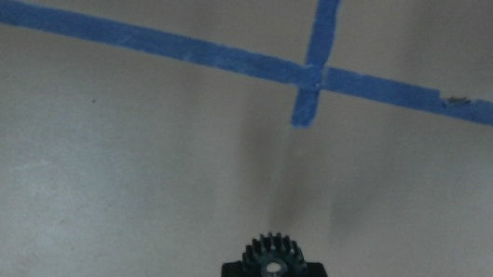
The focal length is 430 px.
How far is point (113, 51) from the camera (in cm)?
17.8
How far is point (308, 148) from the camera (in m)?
0.188
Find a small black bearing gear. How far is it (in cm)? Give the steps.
Position in the image: (268, 253)
Edge pixels: (245, 273), (305, 262)
Span in the image = √((305 − 245)² + (273 − 262)²) = 61 px
Actual span ≈ 2.1 cm
Distance = focal length × actual span ÷ span in the image = 430 × 2.1 ÷ 61 = 14.8 cm
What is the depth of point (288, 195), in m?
0.191
